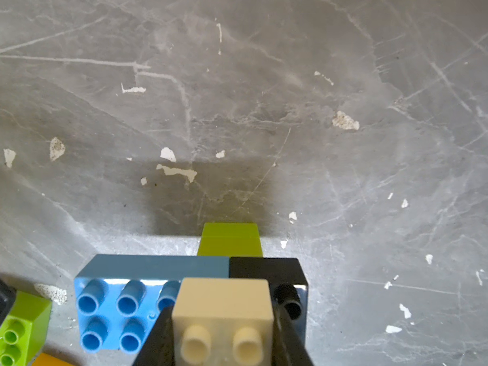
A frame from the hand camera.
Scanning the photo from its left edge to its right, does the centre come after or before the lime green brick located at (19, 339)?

after

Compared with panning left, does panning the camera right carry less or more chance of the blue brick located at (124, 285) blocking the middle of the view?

less

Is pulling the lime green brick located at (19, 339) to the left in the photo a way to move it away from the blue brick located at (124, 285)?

yes

